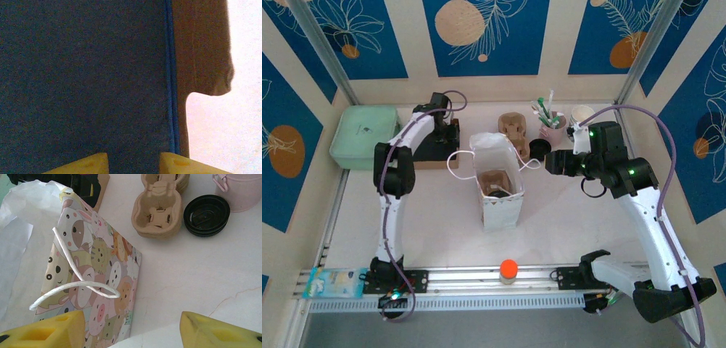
**In 3D, how far are the fingertips from the dark box located at (x=63, y=58)? [centimeters] Just the number.**
6.0

